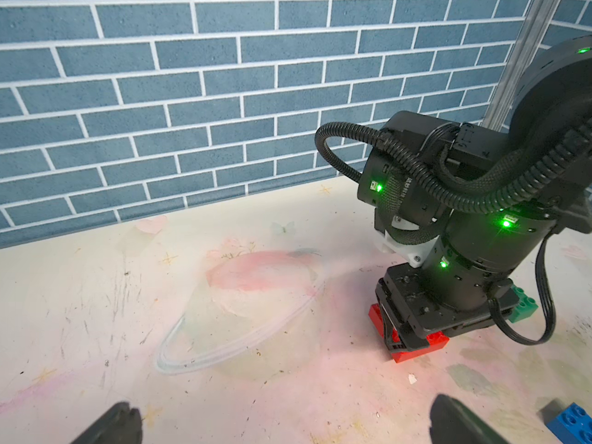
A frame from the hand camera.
From where the picture was taken, the surface at <308, 300> is about 16.4 inches away.
The depth of the surface at <31, 12> is 14.2 inches.
Of the surface at <32, 1> and the surface at <517, 216>, the one with the larger depth is the surface at <32, 1>.
The depth of the surface at <197, 325> is 15.0 inches.
A straight line from the surface at <152, 273> to the surface at <308, 300> would be 8.9 inches long.
Comparing how far the surface at <469, 106> and the surface at <152, 273> are from the camera, the nearer is the surface at <152, 273>.
